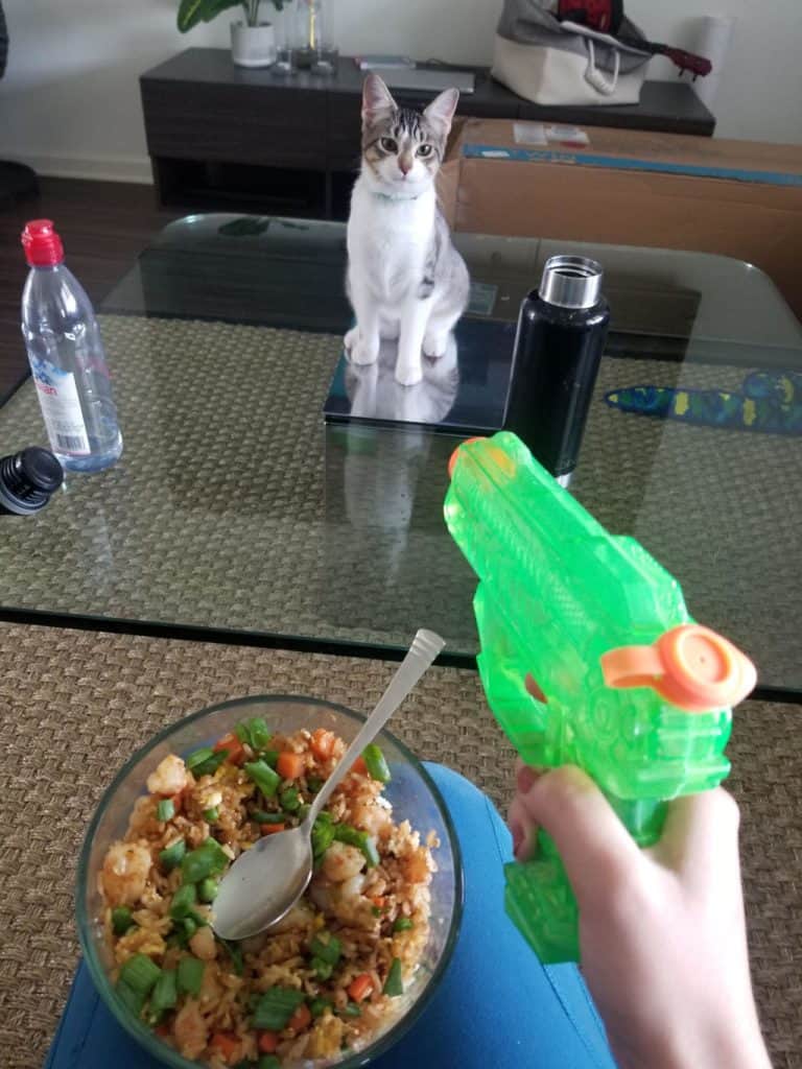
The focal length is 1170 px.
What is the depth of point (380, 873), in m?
0.629
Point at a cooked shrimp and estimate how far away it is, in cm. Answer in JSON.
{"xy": [125, 873], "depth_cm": 60.5}
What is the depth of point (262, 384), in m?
1.072
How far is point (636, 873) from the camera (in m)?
0.502
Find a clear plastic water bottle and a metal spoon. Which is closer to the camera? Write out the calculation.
Clear plastic water bottle: pixel (68, 356), depth ≈ 97.6 cm
Metal spoon: pixel (293, 849), depth ≈ 62.9 cm
Comparison: 62.9 < 97.6
Closer: metal spoon
